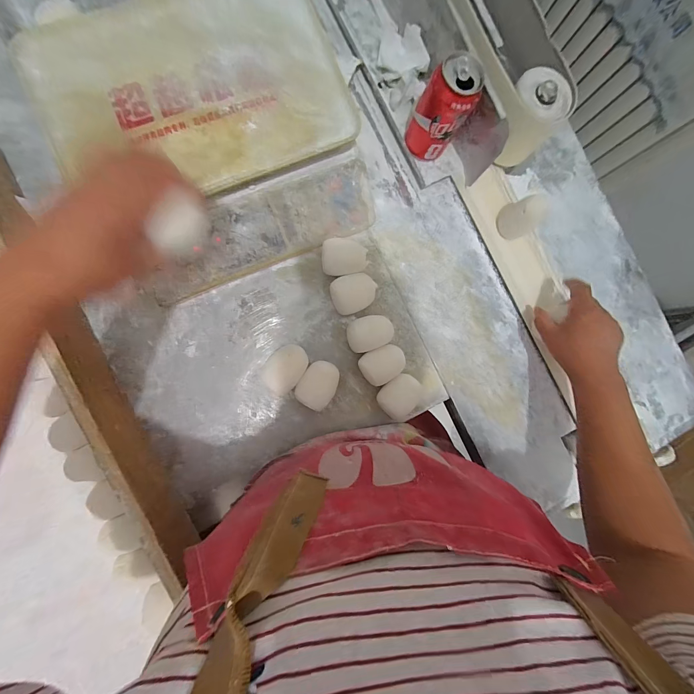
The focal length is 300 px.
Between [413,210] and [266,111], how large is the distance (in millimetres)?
241

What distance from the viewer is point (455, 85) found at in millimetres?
364

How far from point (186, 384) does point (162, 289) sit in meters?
0.135

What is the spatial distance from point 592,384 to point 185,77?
0.598 metres

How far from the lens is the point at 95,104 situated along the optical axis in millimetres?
337

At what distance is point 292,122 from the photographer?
1.185 ft

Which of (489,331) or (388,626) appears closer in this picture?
(388,626)

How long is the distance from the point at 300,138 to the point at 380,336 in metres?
0.264

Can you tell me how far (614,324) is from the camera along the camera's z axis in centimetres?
38.4

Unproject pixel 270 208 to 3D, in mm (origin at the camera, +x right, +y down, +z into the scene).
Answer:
(-98, -178, 391)

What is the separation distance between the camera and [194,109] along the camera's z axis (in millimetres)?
352

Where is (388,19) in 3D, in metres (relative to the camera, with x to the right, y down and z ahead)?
(0.064, -0.509, 0.473)

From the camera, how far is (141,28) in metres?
0.347

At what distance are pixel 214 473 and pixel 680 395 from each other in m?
0.761

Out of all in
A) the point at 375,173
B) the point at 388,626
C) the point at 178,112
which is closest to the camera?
the point at 388,626

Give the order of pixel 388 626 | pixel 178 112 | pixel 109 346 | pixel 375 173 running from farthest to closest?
pixel 375 173 > pixel 109 346 > pixel 178 112 > pixel 388 626

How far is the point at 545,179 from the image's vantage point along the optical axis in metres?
0.510

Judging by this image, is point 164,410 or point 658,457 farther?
point 658,457

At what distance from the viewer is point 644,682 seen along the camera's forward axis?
16.4 cm

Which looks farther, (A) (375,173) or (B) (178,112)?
(A) (375,173)

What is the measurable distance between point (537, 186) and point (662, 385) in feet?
1.283

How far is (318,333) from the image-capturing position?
454 millimetres

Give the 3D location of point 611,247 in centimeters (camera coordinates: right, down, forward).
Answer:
(44.7, -16.8, 51.5)
